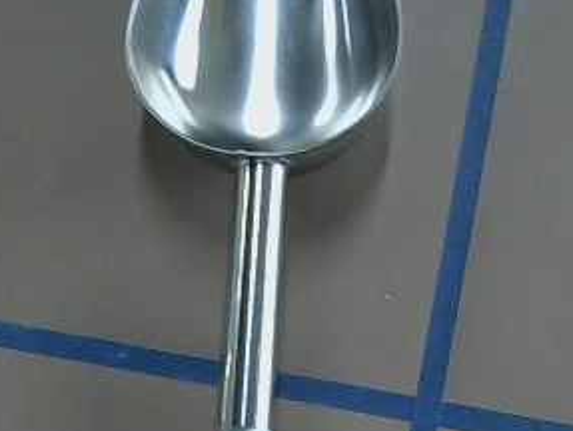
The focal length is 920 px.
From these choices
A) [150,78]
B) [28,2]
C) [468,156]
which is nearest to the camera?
[150,78]

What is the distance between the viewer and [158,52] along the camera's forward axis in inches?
13.53

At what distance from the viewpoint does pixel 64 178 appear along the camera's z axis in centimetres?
37.4

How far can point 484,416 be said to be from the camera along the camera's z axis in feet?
1.12

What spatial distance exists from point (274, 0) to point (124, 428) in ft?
0.56

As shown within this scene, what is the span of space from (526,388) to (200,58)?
0.17m

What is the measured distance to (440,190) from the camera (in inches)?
14.11

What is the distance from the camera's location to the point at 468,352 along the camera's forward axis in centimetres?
34.6

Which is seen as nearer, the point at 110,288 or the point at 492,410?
the point at 492,410

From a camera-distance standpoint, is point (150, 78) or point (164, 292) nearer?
point (150, 78)

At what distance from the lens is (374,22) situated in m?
0.34

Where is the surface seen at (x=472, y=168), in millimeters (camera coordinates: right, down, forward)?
(73, -18, 359)

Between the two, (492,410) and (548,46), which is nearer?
(492,410)

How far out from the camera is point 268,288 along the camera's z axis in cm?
30.9

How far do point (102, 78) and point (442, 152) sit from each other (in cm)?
13.7

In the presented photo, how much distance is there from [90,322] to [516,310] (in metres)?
0.16

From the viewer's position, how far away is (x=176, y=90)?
1.121 feet

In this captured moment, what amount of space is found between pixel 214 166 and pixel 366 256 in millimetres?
68

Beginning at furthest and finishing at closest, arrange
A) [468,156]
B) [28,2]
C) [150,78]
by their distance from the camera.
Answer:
[28,2], [468,156], [150,78]

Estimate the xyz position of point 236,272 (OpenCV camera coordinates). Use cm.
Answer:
(-1.7, 1.9, 31.2)

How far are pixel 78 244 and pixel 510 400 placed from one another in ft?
0.58

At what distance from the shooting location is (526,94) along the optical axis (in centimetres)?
36.2

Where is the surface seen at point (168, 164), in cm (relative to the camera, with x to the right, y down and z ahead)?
(-4.6, -2.0, 37.1)
